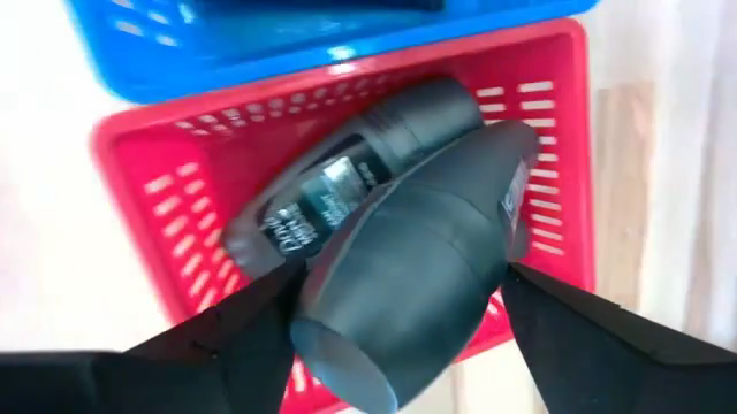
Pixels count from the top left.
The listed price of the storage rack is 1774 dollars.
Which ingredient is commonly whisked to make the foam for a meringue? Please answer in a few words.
Egg whites
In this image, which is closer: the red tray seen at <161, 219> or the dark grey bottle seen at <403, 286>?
The dark grey bottle
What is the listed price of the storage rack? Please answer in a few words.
1774 dollars
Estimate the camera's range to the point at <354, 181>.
5.5 inches
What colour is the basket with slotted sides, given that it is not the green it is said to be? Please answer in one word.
Red
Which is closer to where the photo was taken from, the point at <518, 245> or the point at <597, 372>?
The point at <597, 372>
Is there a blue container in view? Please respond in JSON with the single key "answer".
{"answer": "yes"}
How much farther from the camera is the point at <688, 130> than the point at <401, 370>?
6.1 inches
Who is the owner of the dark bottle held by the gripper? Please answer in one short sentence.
The photo does not show who owns it.
